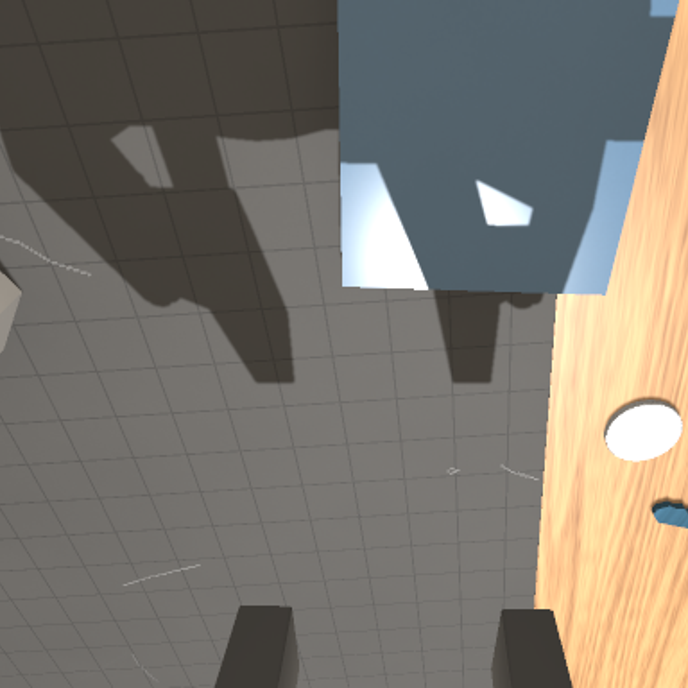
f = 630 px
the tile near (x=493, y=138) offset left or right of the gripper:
1.9 centimeters to the right.
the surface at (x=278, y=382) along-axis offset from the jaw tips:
5.8 centimeters.
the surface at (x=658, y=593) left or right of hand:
Right.
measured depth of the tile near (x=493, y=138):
11.9 centimeters.
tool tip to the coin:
8.7 centimeters.
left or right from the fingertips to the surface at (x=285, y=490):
Left.
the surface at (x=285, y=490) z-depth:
18.1 centimeters.
